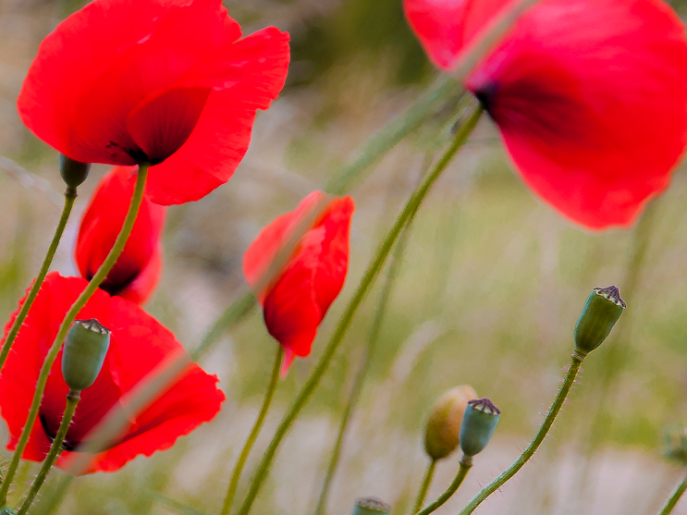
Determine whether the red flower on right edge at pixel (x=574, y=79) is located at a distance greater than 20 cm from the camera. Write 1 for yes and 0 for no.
1
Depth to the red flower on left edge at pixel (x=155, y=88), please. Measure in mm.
Around 308 mm.
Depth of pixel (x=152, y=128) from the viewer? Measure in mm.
Around 310 mm.
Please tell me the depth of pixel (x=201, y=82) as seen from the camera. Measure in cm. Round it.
Around 31 cm.
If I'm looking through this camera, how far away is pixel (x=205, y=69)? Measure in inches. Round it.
Around 12 in.
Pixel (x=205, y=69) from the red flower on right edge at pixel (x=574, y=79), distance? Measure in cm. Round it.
Around 8 cm.
